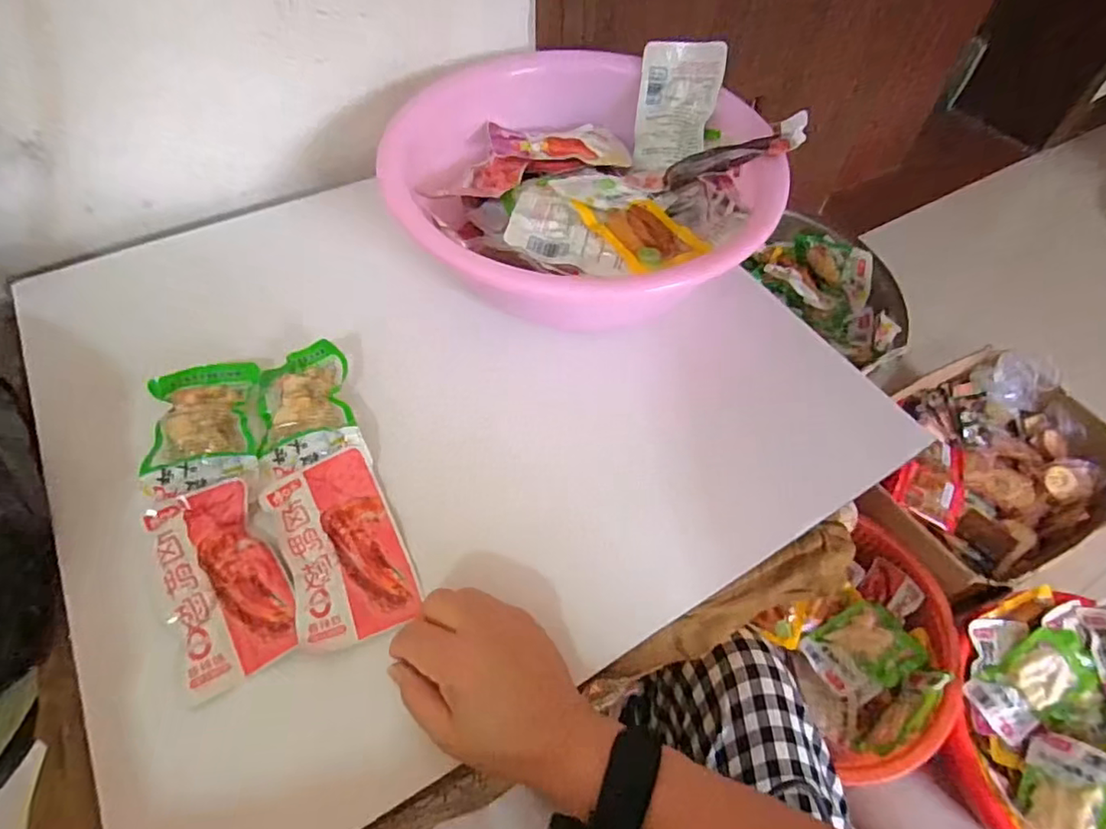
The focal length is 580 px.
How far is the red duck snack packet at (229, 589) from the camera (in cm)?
38.0
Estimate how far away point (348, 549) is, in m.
0.399
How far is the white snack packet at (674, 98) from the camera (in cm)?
57.7
